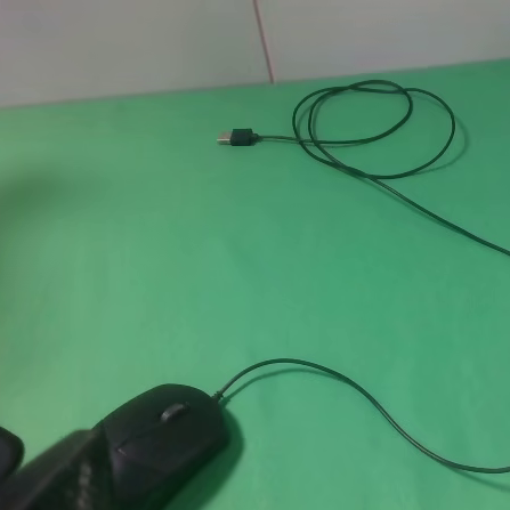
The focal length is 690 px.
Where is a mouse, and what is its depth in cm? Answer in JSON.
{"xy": [166, 432], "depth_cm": 38.5}
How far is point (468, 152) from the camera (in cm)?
57.9
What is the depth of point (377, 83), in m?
0.662
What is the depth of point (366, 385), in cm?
42.7
